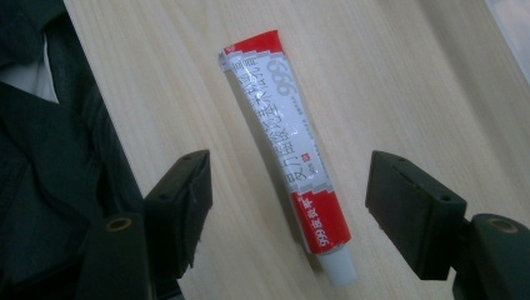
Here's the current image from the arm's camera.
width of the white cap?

1.3 centimetres.

